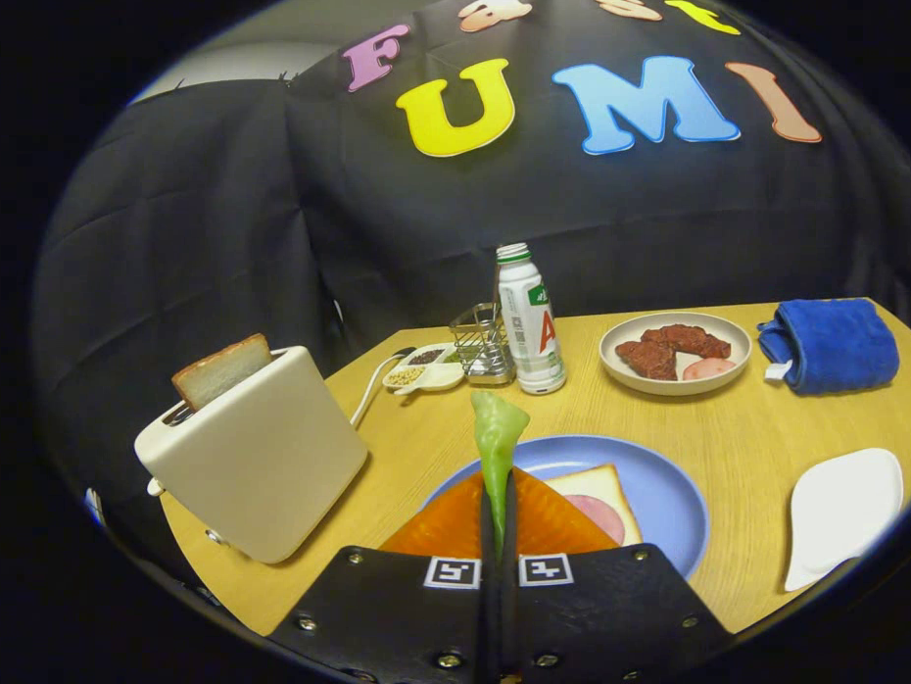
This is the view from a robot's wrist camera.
Input: If the image's left-right axis were reversed, which side of the cream toaster would the white bottle seen at (529, 322) be on: left or right?
Output: left
Input: Which side of the cream toaster is the white bottle seen at (529, 322) on, left or right?
Output: right
